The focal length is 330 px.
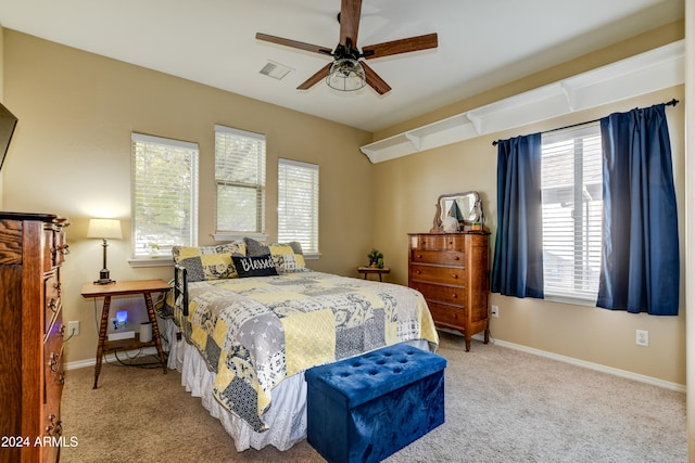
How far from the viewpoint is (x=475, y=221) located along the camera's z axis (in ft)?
12.9

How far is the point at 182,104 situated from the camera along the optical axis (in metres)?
3.71

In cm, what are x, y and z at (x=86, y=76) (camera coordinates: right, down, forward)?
(-248, -147, 318)

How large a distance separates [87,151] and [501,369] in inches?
172

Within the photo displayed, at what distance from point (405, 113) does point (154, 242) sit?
3.56m

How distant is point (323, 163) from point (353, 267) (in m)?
1.65

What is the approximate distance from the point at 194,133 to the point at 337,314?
2.82 meters

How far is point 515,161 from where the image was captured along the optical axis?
361 cm

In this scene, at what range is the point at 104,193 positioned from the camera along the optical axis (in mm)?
3252

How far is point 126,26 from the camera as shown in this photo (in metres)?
2.80

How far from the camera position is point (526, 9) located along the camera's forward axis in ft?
8.38

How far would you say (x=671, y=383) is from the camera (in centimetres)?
267

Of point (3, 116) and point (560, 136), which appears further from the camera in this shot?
point (560, 136)

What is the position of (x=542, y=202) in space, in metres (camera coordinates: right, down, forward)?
(2.03, -0.31, 3.49)

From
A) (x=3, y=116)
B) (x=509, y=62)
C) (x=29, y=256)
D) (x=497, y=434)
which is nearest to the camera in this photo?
(x=29, y=256)

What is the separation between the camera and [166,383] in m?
2.75

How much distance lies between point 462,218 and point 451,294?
946 millimetres

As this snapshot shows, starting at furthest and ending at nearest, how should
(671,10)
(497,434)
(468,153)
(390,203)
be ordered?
(390,203), (468,153), (671,10), (497,434)

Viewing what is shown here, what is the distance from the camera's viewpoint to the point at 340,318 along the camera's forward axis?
2217 mm

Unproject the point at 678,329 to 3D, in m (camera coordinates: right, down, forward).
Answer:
(2.62, 0.78, 2.66)

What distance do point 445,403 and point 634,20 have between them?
11.0ft

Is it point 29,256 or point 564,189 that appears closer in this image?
point 29,256

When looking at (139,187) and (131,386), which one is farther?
(139,187)
